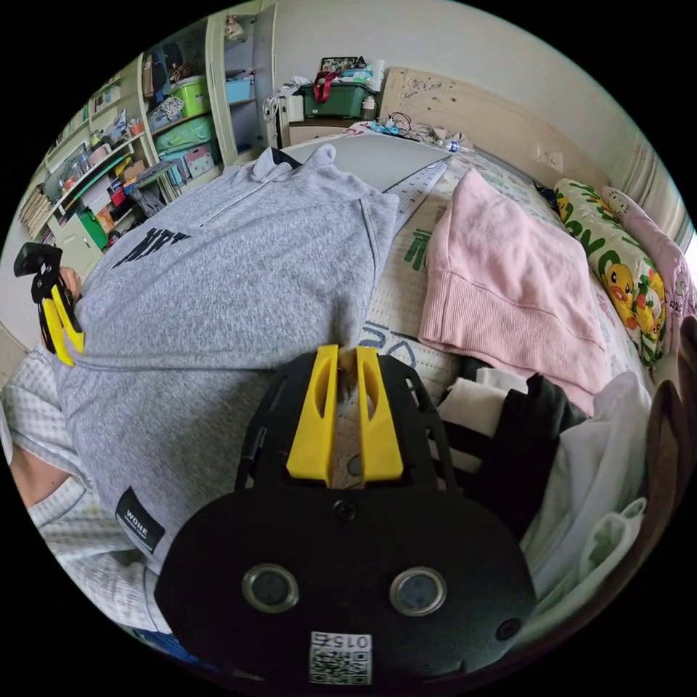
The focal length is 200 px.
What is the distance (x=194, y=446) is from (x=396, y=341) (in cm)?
24.5

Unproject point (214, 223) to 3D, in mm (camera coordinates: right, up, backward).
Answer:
(-259, 249, -297)

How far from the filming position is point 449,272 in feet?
0.73

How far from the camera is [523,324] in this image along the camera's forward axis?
19.9cm

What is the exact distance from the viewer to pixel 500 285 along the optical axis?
220mm

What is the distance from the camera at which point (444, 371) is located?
0.714 feet

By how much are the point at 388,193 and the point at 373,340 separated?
39.8 cm

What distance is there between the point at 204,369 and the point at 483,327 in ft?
1.05

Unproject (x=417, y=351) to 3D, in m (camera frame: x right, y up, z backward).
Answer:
(0.078, 0.002, -0.227)

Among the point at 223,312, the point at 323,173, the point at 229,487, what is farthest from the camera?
the point at 323,173

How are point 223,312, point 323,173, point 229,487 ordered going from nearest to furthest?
1. point 229,487
2. point 223,312
3. point 323,173

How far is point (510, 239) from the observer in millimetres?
223

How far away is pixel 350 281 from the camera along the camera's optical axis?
0.773 feet

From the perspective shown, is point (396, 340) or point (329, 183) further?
point (329, 183)

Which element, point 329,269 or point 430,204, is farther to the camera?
point 430,204

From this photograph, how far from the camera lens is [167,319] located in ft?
0.64

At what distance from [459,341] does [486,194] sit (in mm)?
329

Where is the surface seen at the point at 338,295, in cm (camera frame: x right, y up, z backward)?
(-1.2, 6.4, -22.6)

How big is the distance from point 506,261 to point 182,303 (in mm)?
437

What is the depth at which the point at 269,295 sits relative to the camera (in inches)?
8.81

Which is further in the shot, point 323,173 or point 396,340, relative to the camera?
point 323,173

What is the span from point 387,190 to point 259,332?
1.492 feet

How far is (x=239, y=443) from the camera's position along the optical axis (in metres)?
0.17
